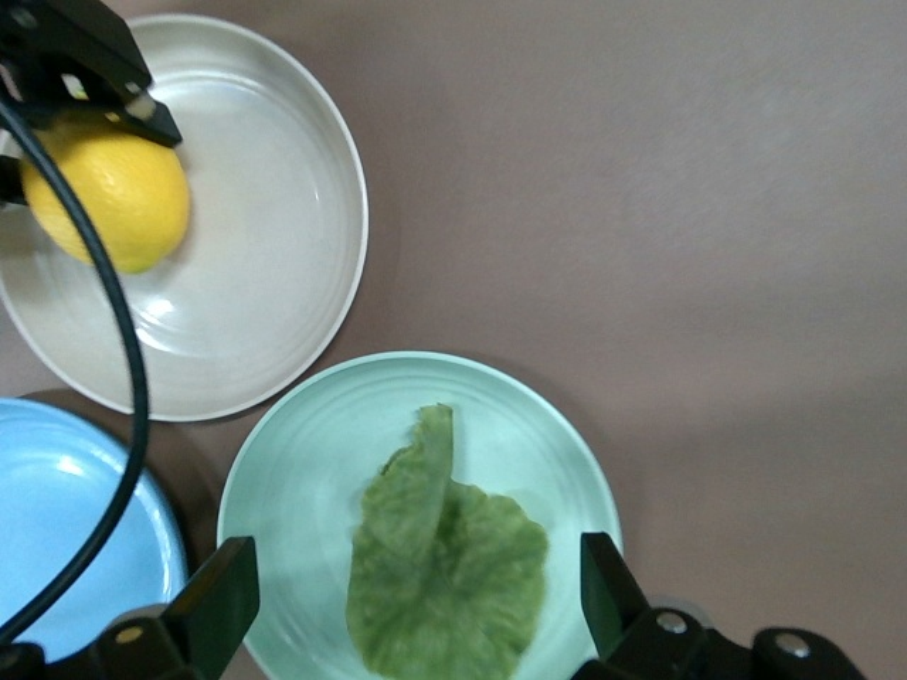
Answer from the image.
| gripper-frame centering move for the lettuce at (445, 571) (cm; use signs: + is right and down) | [0.6, 6.8] |
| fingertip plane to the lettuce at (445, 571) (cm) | 10.3 |
